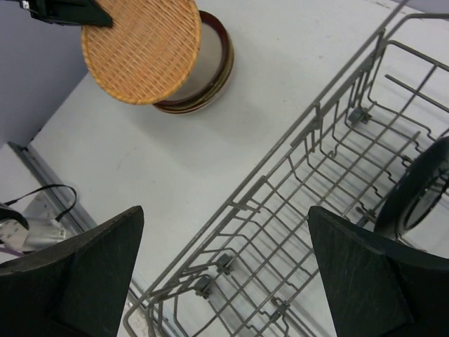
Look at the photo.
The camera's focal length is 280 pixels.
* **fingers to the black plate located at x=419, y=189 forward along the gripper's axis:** 0.090 metres
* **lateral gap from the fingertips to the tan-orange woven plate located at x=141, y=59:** left 0.116 metres
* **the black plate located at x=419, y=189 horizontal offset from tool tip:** right 0.201 metres
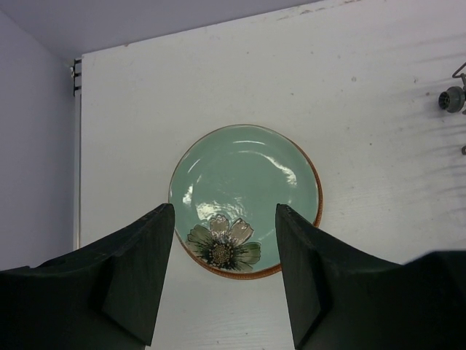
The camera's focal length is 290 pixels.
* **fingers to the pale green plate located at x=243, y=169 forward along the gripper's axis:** 0.178 metres
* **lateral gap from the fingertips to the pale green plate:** right 0.018 metres
